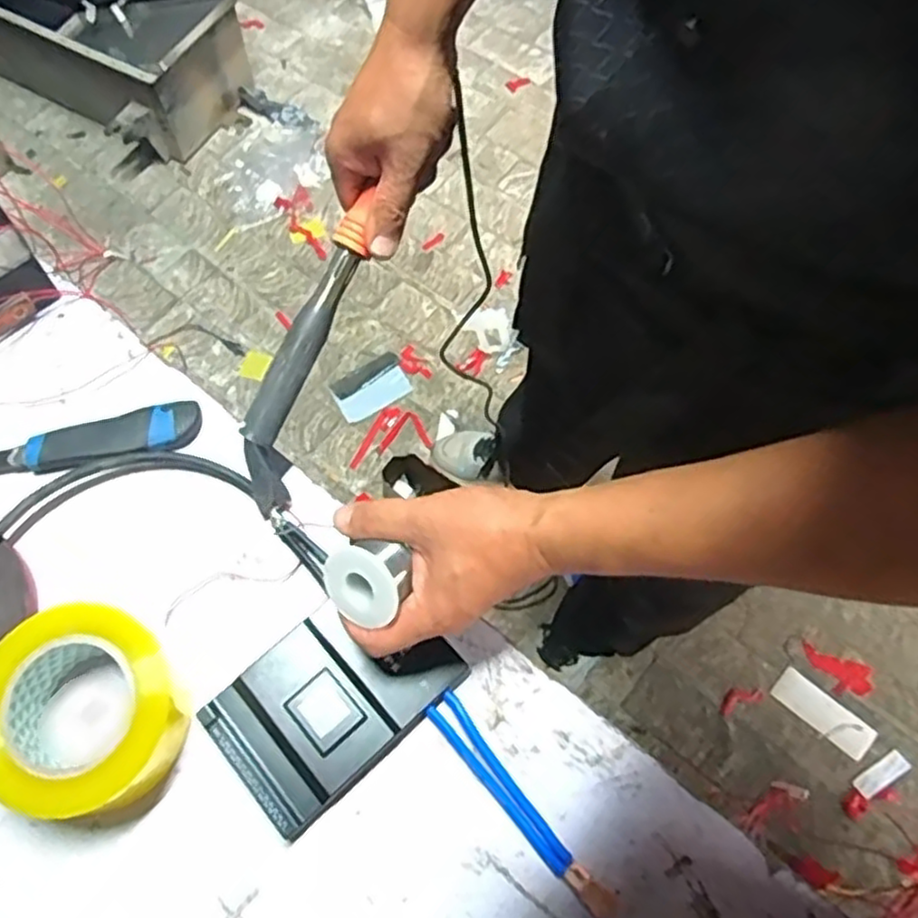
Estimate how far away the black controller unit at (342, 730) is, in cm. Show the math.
Endpoints: (283, 836), (468, 667)
Physical span ≈ 17.3 cm
Span in the image = sqrt((468 - 283)^2 + (836 - 667)^2) = 251 px
Focal length ≈ 710 px
Distance from the camera = focal length * physical span / span in the image = 710 * 17.3 / 251 = 48.9 cm
